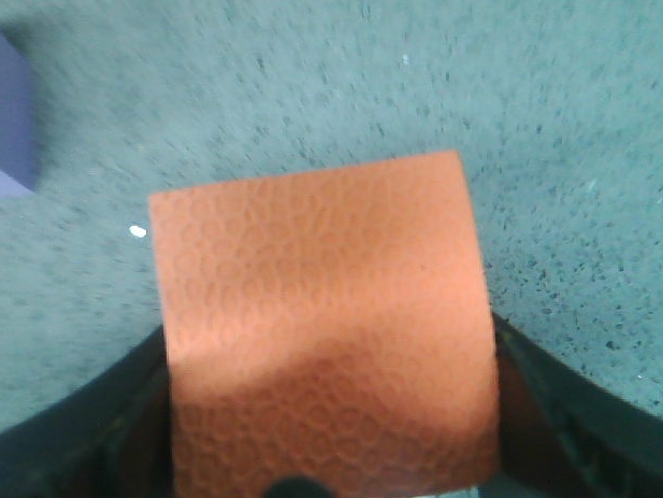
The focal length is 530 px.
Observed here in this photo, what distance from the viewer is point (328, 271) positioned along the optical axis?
0.305 ft

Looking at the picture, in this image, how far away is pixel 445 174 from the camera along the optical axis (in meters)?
0.099

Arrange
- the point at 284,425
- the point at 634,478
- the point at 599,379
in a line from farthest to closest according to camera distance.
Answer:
the point at 599,379 > the point at 284,425 > the point at 634,478

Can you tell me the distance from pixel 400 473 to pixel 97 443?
0.048 m

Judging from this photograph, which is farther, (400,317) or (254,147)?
(254,147)

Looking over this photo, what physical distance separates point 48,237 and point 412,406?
178 millimetres

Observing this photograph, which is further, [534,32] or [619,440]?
[534,32]

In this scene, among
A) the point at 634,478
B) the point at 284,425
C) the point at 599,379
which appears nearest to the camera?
the point at 634,478

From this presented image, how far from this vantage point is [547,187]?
222 mm

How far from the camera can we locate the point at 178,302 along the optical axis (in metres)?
0.090

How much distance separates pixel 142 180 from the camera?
0.219 meters

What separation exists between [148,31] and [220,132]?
2.34 inches

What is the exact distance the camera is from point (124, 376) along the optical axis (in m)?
0.085

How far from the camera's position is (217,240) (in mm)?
92

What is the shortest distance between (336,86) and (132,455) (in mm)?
187

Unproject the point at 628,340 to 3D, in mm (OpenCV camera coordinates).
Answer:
(116, 35, 210)

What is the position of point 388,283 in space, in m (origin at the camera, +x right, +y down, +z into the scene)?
(0.010, 0.006, 0.094)

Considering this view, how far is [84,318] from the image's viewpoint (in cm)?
20.6

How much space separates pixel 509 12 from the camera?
0.240m

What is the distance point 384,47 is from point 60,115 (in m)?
0.144

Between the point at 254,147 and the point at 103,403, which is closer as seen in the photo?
the point at 103,403

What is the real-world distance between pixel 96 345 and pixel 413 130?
15.5cm

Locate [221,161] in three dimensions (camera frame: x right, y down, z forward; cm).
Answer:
(-4.6, -3.7, 22.2)
